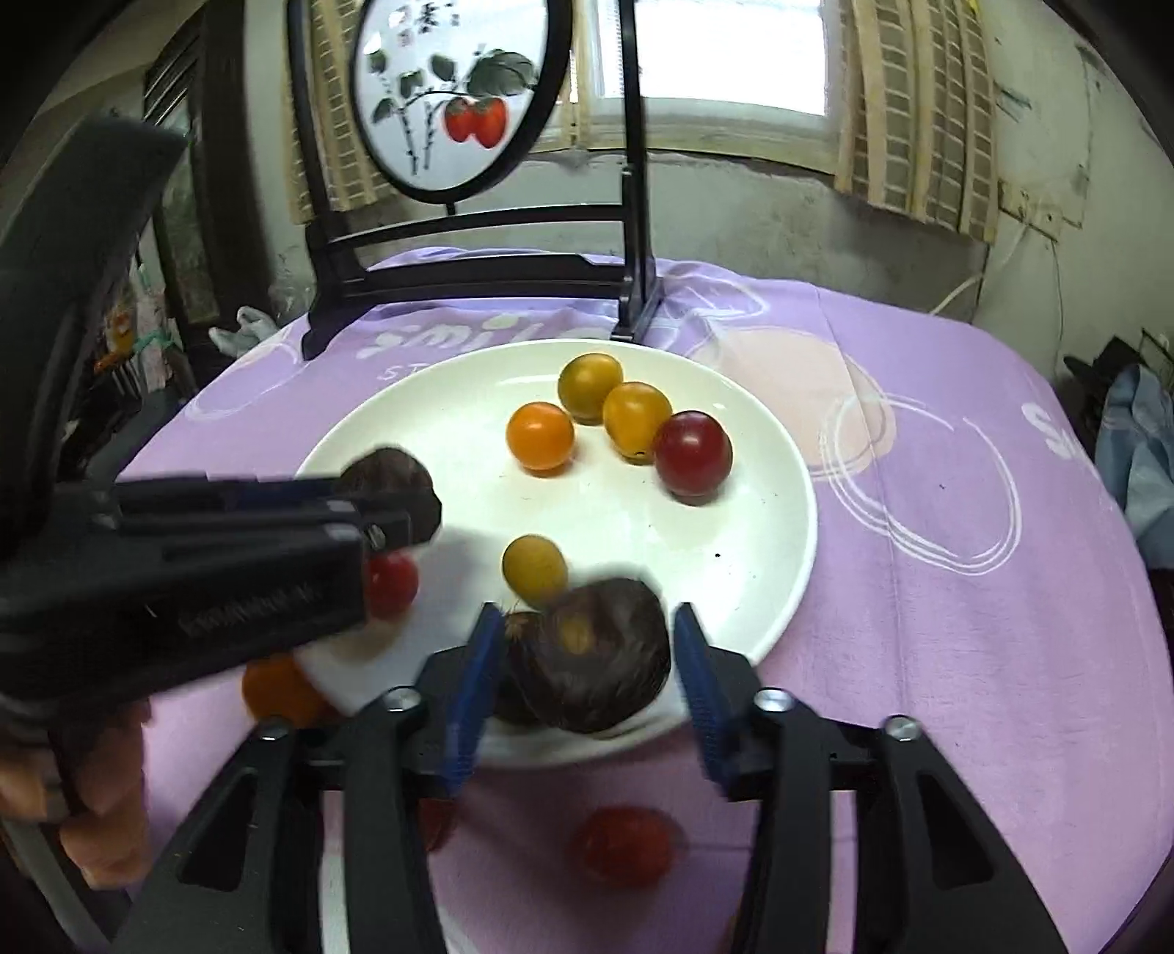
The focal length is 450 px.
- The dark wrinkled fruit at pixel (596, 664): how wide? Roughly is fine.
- 38 mm or so.
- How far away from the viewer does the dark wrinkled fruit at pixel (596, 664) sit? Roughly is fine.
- Looks like 101 mm.
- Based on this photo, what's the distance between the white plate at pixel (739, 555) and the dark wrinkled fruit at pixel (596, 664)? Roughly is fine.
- Approximately 111 mm.
